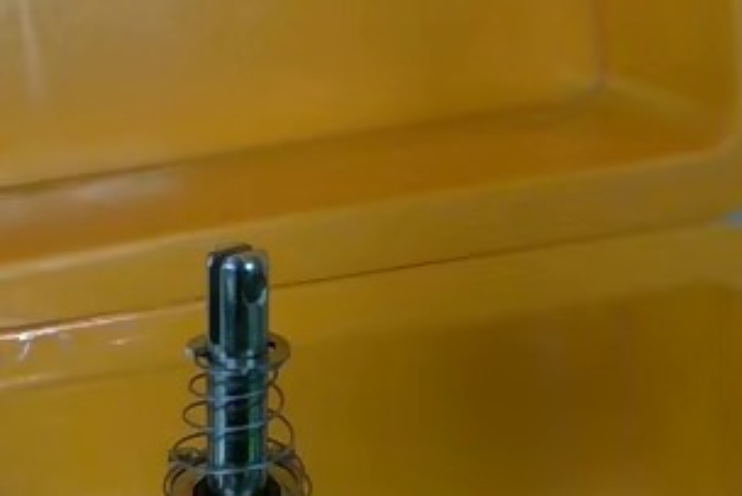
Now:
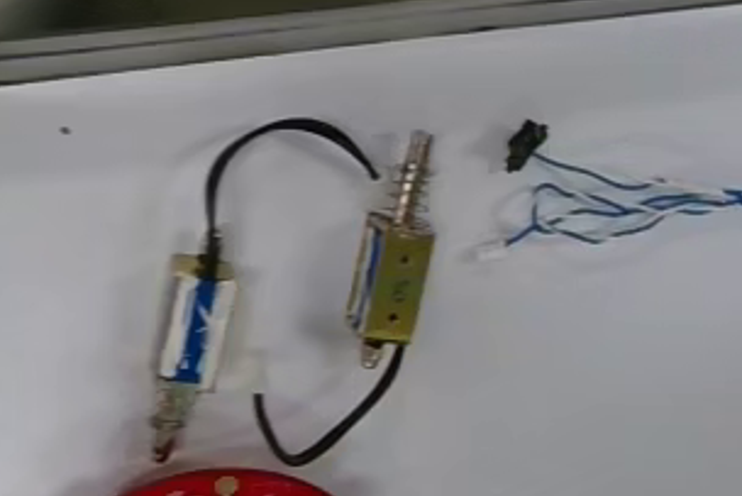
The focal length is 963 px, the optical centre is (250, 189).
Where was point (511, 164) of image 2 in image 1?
out of view
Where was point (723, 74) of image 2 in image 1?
out of view
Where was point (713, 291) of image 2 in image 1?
out of view
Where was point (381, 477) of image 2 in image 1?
out of view
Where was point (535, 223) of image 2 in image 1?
out of view
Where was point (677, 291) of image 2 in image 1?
out of view
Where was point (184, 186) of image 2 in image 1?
out of view
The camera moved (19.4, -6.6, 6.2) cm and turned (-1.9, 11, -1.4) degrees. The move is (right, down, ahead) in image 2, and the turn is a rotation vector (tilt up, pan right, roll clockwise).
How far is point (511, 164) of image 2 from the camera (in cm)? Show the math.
Match in image 1: out of view, so can't triangulate
Depth ~ 24.7 cm
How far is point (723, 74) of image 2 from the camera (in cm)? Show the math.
Match in image 1: out of view, so can't triangulate
Depth ~ 25.8 cm
